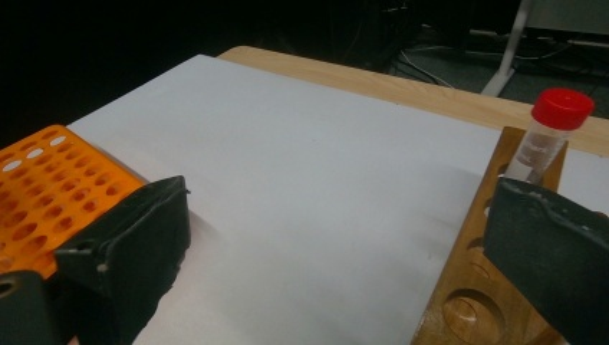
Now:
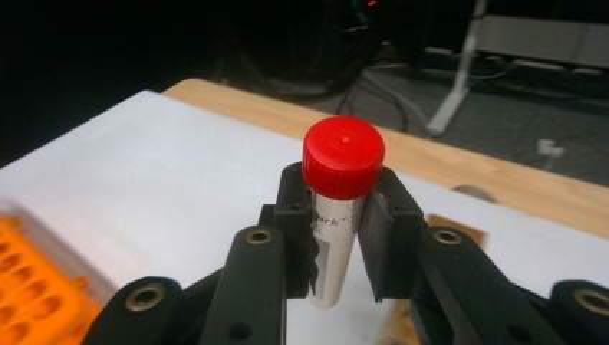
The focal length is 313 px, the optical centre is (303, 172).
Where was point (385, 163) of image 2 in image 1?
[441, 114]
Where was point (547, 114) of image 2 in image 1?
[606, 96]
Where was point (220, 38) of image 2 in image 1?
[260, 19]
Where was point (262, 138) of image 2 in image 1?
[317, 91]
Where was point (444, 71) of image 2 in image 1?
[488, 53]
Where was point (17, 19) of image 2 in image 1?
out of view
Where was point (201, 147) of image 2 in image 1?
[259, 99]
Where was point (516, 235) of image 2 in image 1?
[587, 172]
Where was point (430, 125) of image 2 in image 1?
hidden
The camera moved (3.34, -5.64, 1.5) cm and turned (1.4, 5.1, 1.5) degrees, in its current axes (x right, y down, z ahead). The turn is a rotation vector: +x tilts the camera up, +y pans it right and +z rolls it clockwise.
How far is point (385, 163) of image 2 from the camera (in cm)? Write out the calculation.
Match in image 1: (441, 114)
Lens distortion: small
Corrected for the turn = (441, 114) rotated by (-1.4, -5.1, -1.5) degrees = (407, 121)
Disparity in y = 121 - 163 = -42 px
Pixels from centre = 121 - 172 = -51 px
Depth = (focal length * move down - pixels from centre * move ahead) / disparity = (313 * (-5.64) - (-51) * 1.5) / (-42) = (-1765.32 - (-76.5)) / (-42) = -1688.82 / (-42) = 40.2 cm
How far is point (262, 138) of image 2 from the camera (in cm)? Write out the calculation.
Match in image 1: (317, 91)
Lens distortion: small
Corrected for the turn = (317, 91) rotated by (-1.4, -5.1, -1.5) degrees = (287, 99)
Disparity in y = 99 - 138 = -39 px
Pixels from centre = 99 - 172 = -73 px
Depth = (focal length * move down - pixels from centre * move ahead) / disparity = (313 * (-5.64) - (-73) * 1.5) / (-39) = (-1765.32 - (-109.5)) / (-39) = -1655.82 / (-39) = 42.5 cm
